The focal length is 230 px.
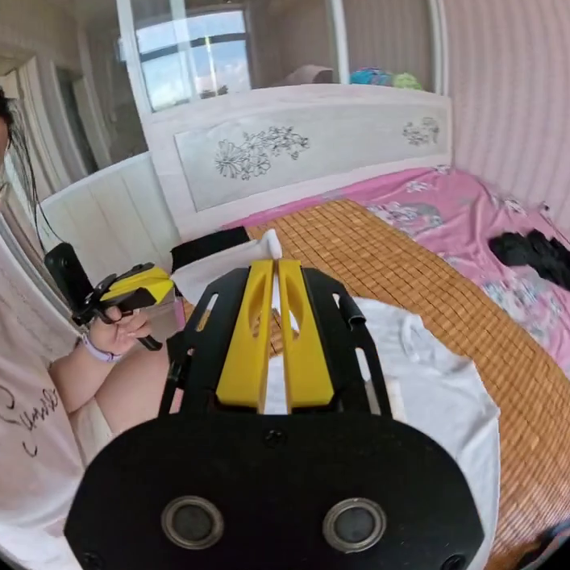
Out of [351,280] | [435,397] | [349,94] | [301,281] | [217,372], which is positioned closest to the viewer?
[217,372]

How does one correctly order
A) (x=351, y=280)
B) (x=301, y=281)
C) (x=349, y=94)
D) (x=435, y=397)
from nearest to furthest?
1. (x=301, y=281)
2. (x=435, y=397)
3. (x=351, y=280)
4. (x=349, y=94)

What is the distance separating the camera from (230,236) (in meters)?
0.858

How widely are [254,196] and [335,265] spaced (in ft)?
1.664

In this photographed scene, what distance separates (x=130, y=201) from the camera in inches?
34.64

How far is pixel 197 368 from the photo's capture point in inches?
2.64

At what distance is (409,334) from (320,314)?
556 millimetres

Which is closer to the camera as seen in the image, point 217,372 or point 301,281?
point 217,372

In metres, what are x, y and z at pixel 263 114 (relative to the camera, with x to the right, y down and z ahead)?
(-0.086, -0.702, 0.767)

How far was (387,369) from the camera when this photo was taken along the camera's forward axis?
1.601ft

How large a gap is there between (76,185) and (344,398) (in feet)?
4.211

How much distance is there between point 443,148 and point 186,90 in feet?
5.557

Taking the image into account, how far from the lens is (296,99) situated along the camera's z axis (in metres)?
0.773

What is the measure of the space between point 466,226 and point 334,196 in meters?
0.667

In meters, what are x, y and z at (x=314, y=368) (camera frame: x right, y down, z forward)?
(0.009, 0.026, 0.069)

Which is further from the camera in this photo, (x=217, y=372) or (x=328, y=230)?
(x=328, y=230)

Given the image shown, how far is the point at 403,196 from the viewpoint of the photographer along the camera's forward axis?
106.0 centimetres

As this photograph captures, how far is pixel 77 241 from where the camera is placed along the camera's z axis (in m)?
0.864

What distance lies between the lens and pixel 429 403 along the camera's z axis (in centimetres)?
42.1

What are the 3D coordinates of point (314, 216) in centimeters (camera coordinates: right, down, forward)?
(13.5, -30.3, 97.7)

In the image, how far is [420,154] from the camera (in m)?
1.184

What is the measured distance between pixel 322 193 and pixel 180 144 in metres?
0.721

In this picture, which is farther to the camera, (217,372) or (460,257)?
(460,257)
